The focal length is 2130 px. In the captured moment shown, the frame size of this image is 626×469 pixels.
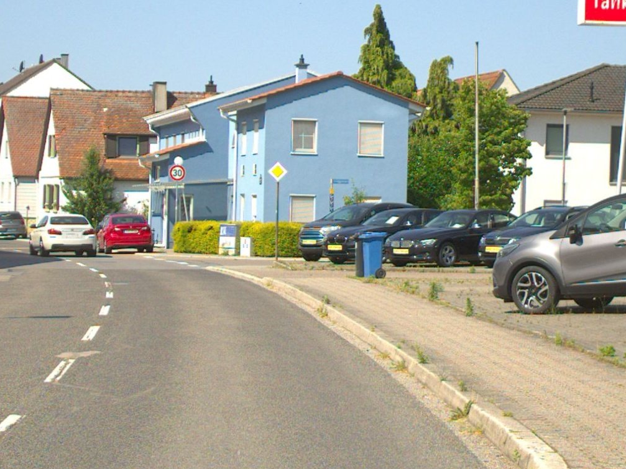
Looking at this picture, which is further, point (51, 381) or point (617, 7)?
point (617, 7)

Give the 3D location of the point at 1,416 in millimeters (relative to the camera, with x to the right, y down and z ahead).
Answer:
(-2232, 1294, 15253)

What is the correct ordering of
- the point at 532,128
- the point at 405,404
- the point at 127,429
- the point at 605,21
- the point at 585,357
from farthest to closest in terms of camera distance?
1. the point at 532,128
2. the point at 605,21
3. the point at 585,357
4. the point at 405,404
5. the point at 127,429

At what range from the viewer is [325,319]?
2823 centimetres

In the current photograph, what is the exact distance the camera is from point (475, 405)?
15.8 meters

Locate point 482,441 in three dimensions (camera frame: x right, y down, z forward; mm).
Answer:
(1100, 1336, 13841)

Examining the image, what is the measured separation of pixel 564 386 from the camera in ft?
55.0

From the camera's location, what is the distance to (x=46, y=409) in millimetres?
15763

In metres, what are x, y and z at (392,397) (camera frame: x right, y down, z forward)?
(0.63, 1.29, 16.97)

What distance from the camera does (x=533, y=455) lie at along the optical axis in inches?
491

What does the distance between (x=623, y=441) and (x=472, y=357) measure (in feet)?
23.0

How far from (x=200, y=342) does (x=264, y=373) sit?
439 centimetres

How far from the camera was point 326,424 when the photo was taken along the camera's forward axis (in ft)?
48.7

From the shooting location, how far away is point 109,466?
490 inches

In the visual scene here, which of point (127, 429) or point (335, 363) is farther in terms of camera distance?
point (335, 363)

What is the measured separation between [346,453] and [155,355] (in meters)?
8.59

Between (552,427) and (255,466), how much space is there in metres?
2.16

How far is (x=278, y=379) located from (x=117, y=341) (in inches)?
211

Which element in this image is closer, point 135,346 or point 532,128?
point 135,346

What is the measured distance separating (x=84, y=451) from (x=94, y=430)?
49.6 inches

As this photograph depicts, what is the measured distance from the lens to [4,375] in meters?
19.1

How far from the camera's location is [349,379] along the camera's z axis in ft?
61.1

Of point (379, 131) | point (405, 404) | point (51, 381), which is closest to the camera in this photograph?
point (405, 404)
